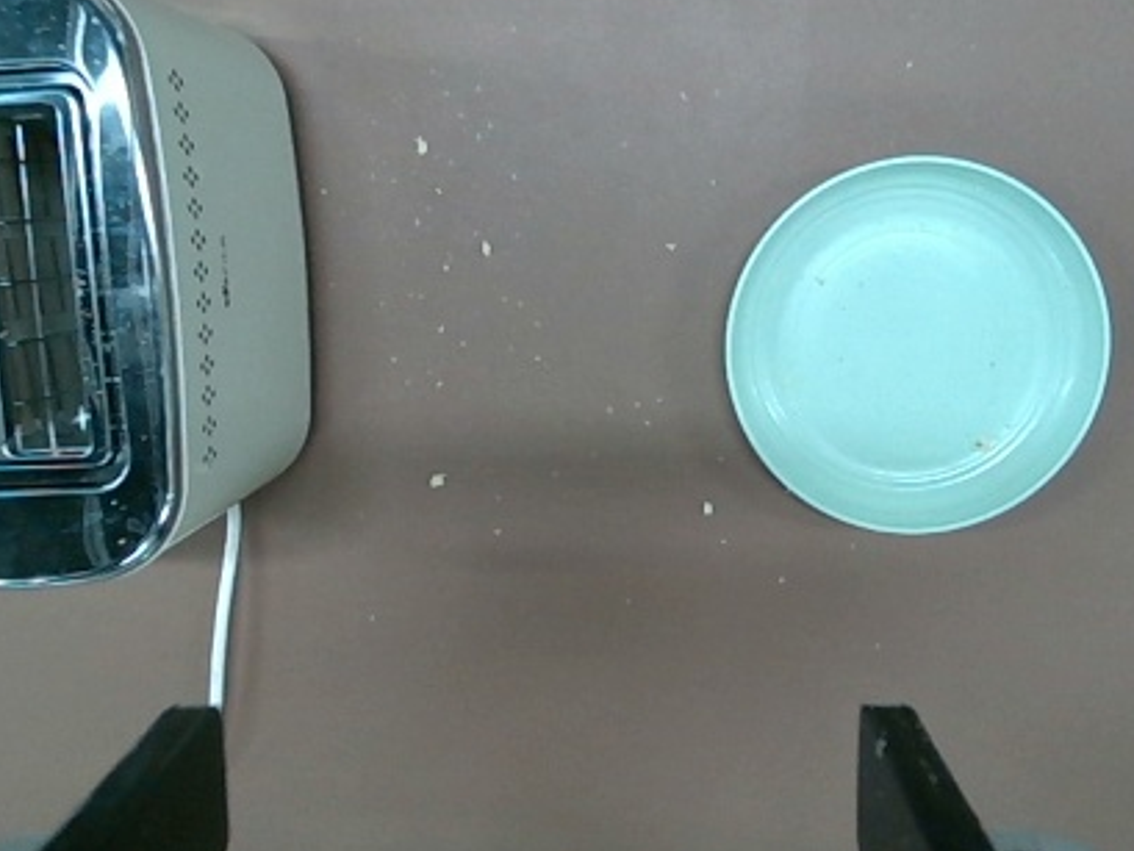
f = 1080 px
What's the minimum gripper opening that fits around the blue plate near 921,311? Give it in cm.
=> 19.9
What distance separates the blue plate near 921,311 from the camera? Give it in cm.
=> 57.4
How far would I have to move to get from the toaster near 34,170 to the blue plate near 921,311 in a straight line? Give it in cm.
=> 43.2
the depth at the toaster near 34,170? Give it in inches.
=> 17.9
